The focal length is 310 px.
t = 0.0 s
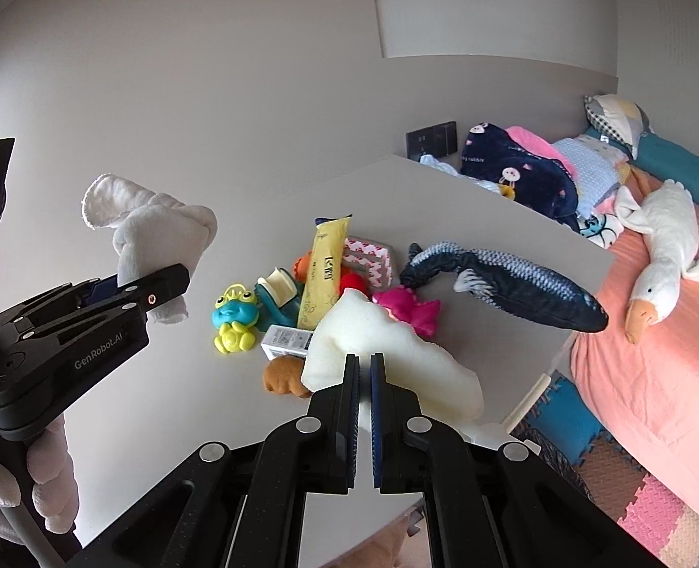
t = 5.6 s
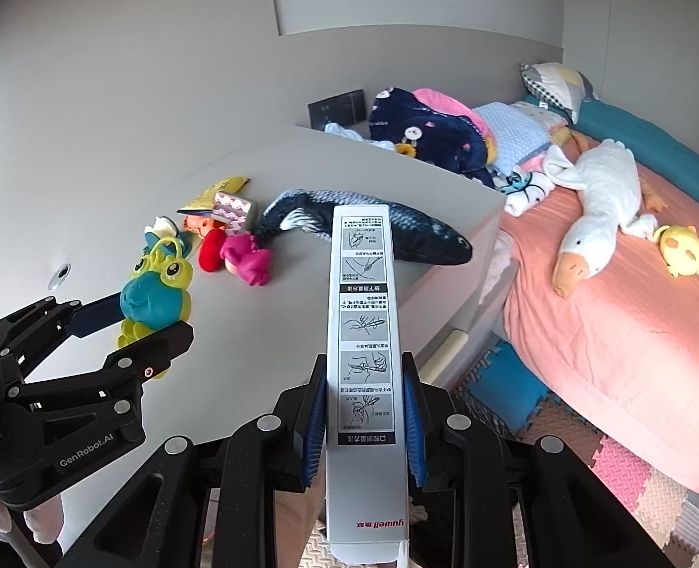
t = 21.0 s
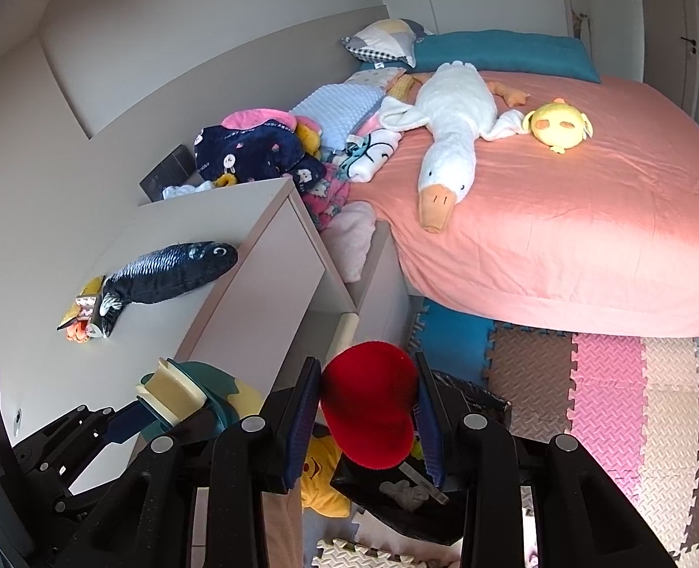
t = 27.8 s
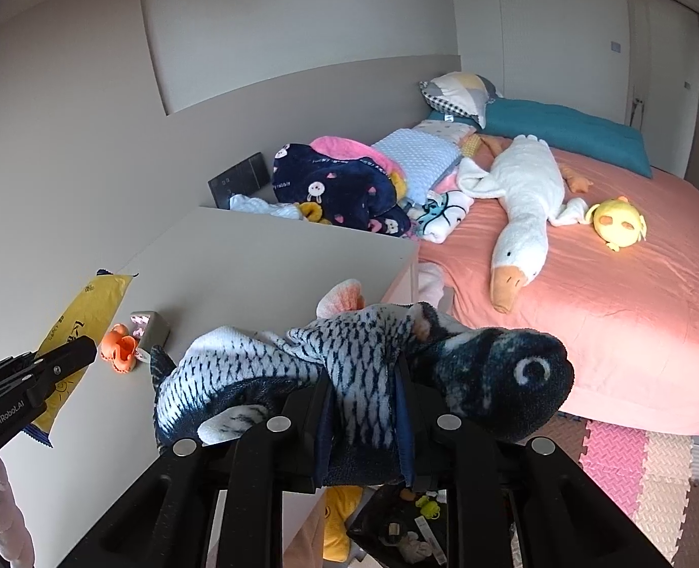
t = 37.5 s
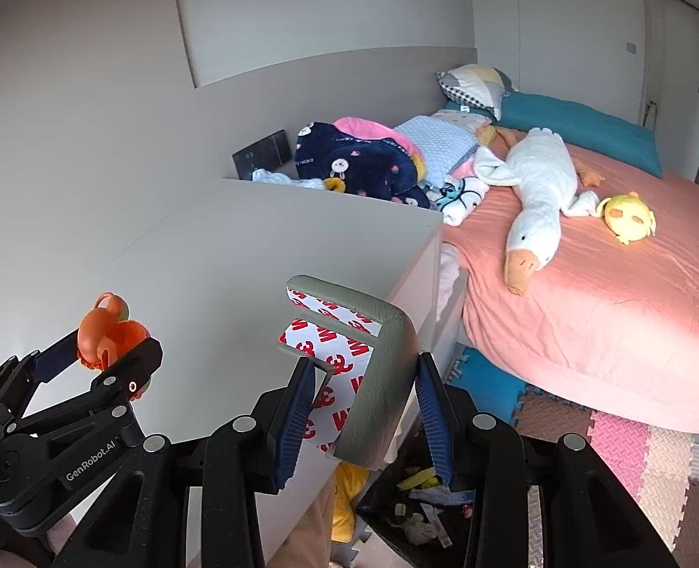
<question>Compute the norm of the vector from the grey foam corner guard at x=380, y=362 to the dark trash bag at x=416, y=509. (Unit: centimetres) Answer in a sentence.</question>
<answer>That's roughly 84 cm.</answer>
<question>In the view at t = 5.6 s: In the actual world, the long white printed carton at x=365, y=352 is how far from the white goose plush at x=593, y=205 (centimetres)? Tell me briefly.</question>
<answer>Estimated: 91 cm.</answer>
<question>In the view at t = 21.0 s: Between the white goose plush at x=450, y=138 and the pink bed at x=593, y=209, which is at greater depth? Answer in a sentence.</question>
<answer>The white goose plush, it's more distant.</answer>
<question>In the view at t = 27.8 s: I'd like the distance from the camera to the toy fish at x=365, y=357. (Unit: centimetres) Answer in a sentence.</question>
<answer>The toy fish at x=365, y=357 sits about 11 cm away.</answer>
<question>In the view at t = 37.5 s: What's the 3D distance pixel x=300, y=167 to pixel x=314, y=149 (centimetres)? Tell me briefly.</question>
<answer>Estimated: 6 cm.</answer>
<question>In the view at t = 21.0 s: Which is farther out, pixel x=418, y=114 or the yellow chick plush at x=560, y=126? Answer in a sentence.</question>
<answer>That would be pixel x=418, y=114.</answer>
